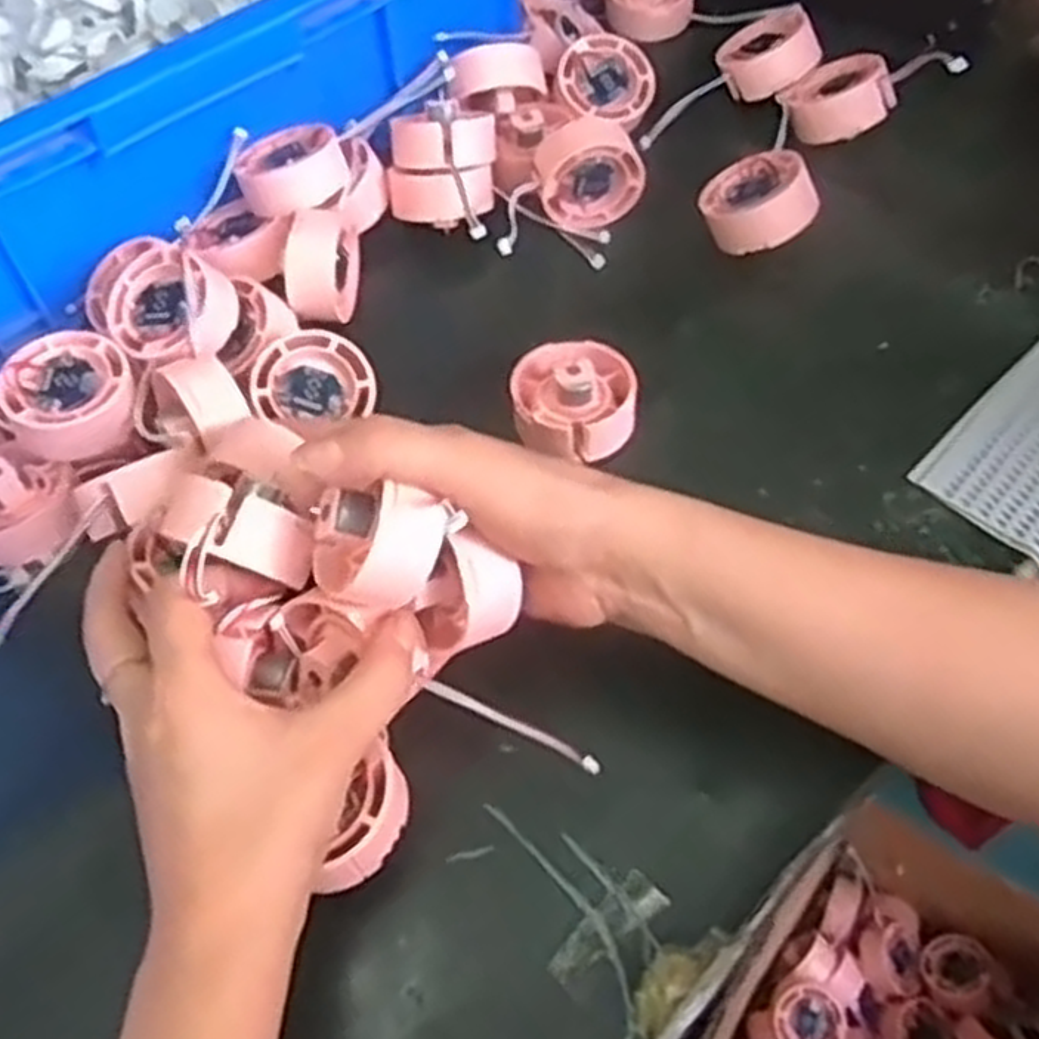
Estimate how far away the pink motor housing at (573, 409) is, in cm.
49.1
